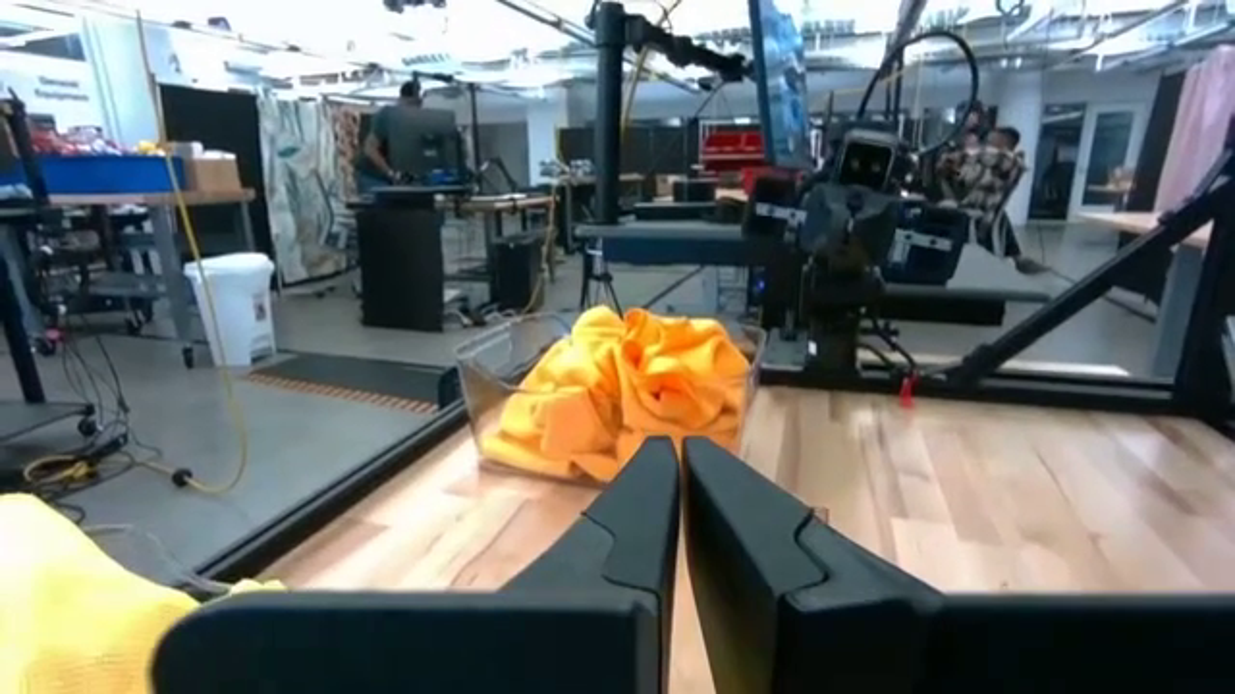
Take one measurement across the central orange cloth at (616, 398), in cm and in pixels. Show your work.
Actual span ≈ 15.5 cm
Edges: (604, 480), (630, 310)
Apparent span = √((630 − 604)² + (480 − 310)²) = 172 px
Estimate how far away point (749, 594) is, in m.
0.068
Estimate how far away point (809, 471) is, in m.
0.540
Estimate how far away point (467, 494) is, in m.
0.508
